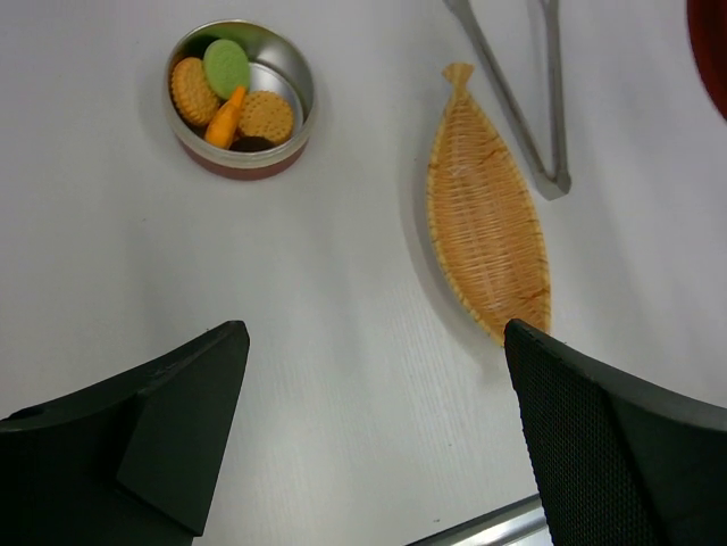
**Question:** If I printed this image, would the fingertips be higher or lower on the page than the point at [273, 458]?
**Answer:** higher

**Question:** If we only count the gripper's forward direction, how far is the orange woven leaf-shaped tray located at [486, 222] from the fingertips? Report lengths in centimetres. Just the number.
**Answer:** 22.4

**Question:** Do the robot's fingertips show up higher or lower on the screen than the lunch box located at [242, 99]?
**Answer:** lower

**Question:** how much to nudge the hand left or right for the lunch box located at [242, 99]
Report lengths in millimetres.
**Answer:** left: 102

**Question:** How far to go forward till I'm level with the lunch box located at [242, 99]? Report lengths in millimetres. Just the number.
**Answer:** 241

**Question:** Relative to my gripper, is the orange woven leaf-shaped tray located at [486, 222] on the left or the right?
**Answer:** right

